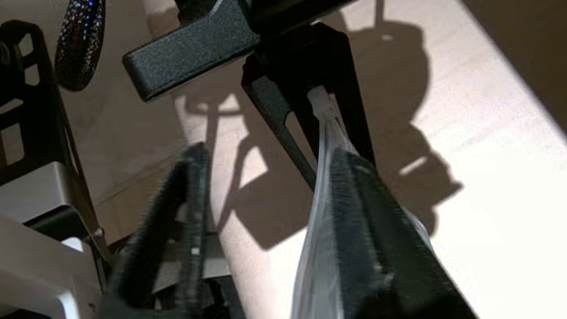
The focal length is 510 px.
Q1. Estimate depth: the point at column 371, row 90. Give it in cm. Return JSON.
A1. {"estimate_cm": 34.4}

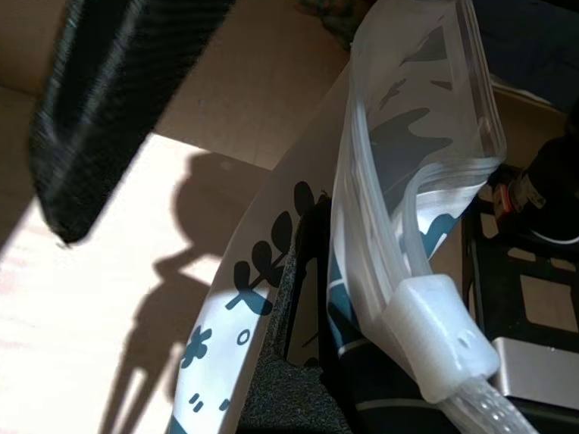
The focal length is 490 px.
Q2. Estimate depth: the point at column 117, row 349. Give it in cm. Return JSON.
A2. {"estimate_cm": 24.1}

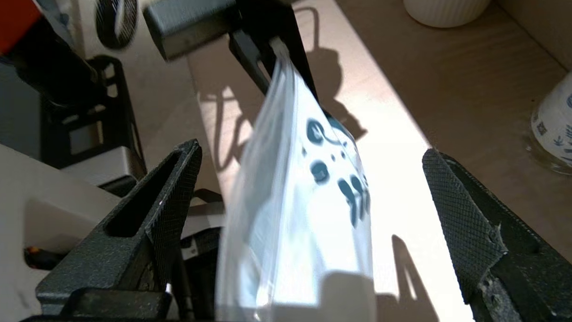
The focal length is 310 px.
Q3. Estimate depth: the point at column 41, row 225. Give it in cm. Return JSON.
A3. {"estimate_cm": 29.1}

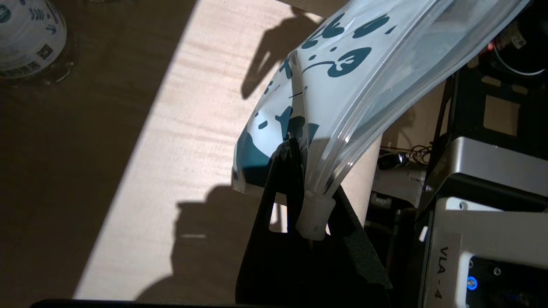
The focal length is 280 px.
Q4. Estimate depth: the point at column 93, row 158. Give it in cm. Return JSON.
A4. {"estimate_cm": 21.2}

